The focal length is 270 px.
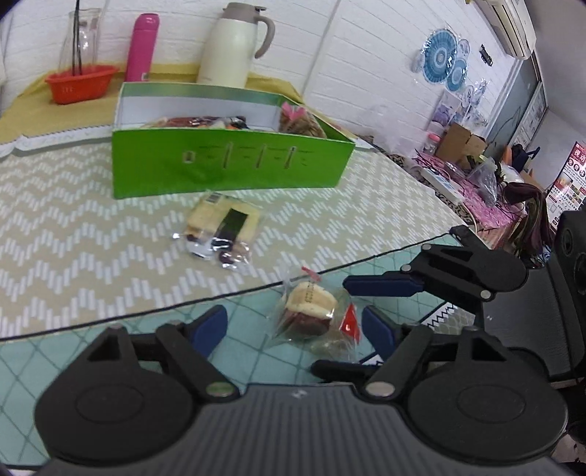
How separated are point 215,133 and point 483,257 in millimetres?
243

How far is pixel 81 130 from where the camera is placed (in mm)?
282

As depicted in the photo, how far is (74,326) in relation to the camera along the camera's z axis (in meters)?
0.12

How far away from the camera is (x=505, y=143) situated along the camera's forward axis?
7.019 ft

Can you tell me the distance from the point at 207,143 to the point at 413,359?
9.12 inches

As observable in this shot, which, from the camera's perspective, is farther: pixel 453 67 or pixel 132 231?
pixel 453 67

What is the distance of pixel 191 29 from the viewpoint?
50.5 centimetres

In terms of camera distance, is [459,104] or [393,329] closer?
[393,329]

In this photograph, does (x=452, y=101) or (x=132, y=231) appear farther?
(x=452, y=101)

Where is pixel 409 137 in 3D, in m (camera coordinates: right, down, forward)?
(0.575, -0.567, 1.307)

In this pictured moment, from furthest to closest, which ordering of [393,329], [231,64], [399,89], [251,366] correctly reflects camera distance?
[399,89], [231,64], [251,366], [393,329]

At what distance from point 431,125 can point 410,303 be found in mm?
1446

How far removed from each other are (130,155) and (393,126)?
1.00m

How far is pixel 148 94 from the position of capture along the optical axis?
314 mm

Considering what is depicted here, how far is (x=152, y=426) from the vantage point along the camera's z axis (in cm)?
4.2

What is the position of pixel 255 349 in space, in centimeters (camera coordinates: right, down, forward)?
(-2.9, 6.7, 16.0)

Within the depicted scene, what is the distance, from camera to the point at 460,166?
1.36 m

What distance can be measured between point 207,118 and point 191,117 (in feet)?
0.10

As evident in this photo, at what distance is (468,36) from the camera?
0.95 metres

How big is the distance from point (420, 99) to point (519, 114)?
193.4cm

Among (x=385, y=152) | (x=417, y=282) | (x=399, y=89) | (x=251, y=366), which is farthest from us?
(x=399, y=89)

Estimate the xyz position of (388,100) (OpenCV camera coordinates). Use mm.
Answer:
(379, -631, 1043)

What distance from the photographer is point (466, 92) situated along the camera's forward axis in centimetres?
128.3
